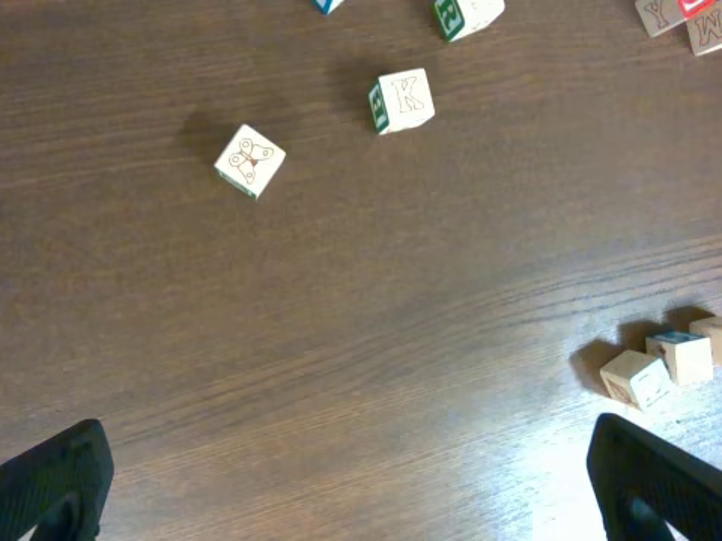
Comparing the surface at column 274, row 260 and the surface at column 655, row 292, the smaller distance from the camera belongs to the surface at column 274, row 260.
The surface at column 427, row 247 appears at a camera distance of 34.0 centimetres.
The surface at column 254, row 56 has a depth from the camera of 30.9 centimetres.
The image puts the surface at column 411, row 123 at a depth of 31.7 centimetres.
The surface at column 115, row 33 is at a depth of 29.0 centimetres.
